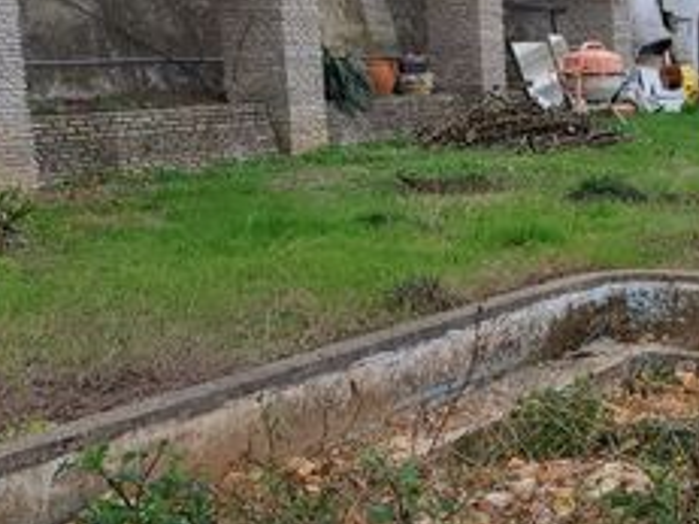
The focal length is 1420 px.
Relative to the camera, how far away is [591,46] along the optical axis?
20.6m

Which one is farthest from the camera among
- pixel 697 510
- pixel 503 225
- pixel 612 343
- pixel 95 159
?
pixel 95 159

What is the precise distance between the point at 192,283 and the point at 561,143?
27.7ft

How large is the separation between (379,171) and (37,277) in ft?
18.4

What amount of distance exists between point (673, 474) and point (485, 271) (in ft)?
11.9

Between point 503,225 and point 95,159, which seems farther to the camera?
point 95,159

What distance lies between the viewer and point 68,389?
5.68 metres

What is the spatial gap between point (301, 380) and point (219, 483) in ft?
2.25

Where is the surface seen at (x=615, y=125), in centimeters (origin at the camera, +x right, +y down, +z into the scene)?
(317, -163, 1668)

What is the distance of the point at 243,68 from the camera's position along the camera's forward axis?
16.1 metres

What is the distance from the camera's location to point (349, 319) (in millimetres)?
6744

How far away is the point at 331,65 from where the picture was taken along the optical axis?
17.4 m

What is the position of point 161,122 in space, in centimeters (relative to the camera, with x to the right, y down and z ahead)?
(-184, -140, 1468)

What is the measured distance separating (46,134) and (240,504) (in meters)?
9.57

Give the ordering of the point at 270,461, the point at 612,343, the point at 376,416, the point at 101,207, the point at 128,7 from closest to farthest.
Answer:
the point at 270,461, the point at 376,416, the point at 612,343, the point at 101,207, the point at 128,7

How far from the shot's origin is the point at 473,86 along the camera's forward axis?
19.4 meters

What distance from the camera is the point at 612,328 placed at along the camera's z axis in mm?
7684

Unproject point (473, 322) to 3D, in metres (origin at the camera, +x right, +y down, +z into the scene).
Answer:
(0.59, 0.29, 6.70)

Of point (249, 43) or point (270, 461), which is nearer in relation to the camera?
point (270, 461)

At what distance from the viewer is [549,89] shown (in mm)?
20547

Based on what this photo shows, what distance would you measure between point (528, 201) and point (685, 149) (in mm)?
4964

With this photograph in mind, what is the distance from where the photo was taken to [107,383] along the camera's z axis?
226 inches

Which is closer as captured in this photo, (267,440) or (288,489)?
(288,489)
